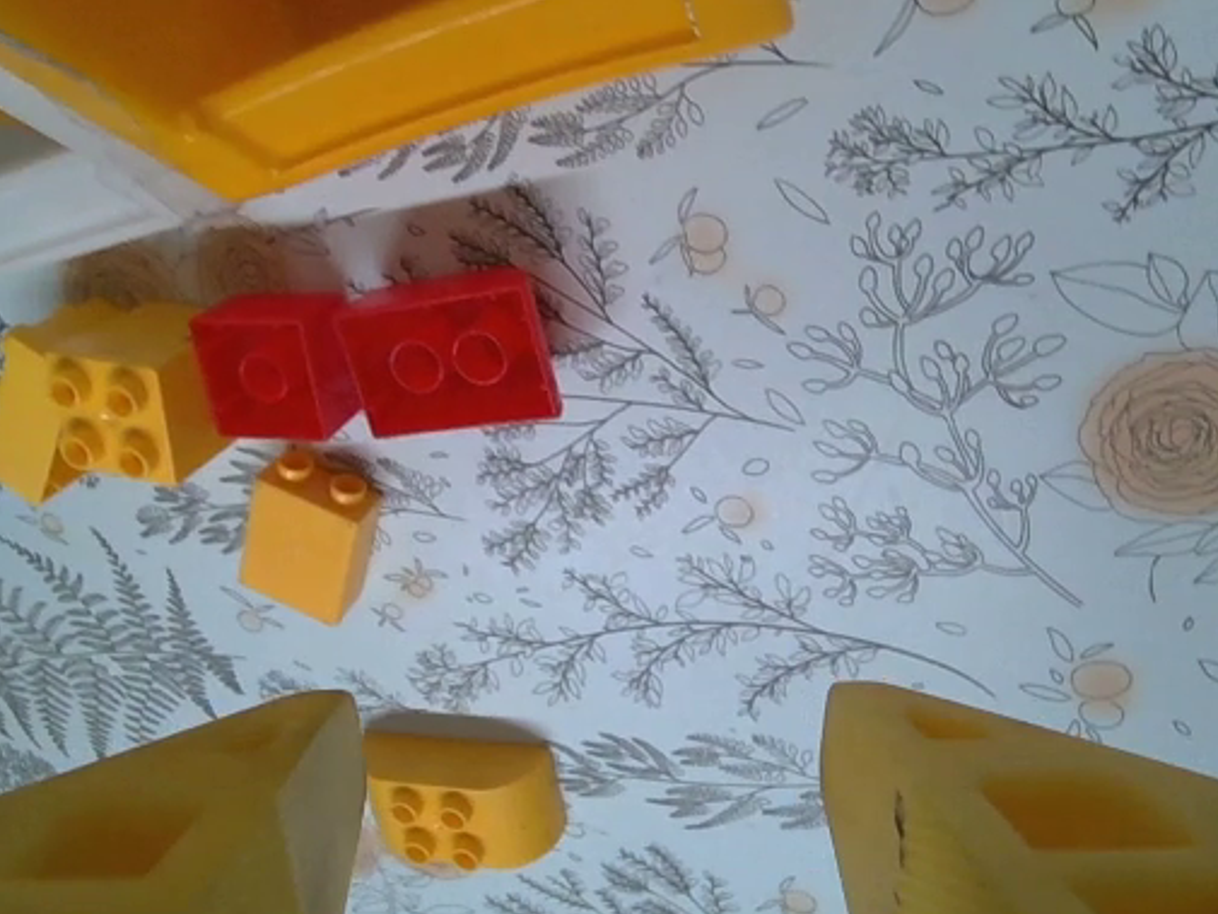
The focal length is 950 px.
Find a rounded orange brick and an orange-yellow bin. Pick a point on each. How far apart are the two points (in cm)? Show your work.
Rounded orange brick: at (457, 804), depth ≈ 27.1 cm
Orange-yellow bin: at (502, 34), depth ≈ 16.0 cm
Difference across the image ≈ 18.4 cm
Depth difference = 27.1 − 16.0 = 11.1 cm
Distance = √(difference across the image² + depth difference²) = √(18.4² + 11.1²) = 21.5 cm
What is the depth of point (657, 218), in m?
0.207
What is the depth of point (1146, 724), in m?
0.222
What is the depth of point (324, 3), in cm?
20.4
